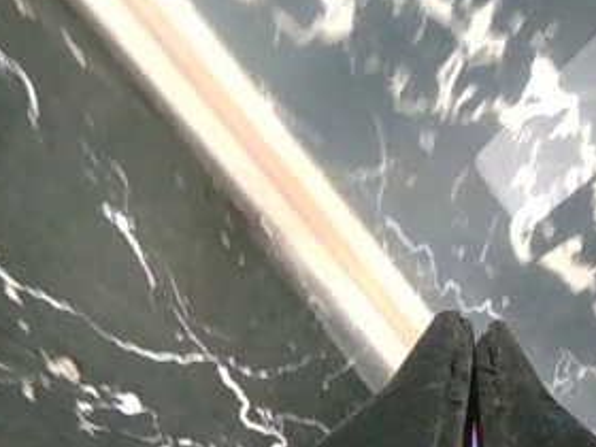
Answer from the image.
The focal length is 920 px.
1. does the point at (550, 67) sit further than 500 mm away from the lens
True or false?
false
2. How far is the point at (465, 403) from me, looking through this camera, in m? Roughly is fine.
Roughly 0.10 m from the viewpoint.
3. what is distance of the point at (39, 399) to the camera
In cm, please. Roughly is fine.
Estimated at 28 cm.
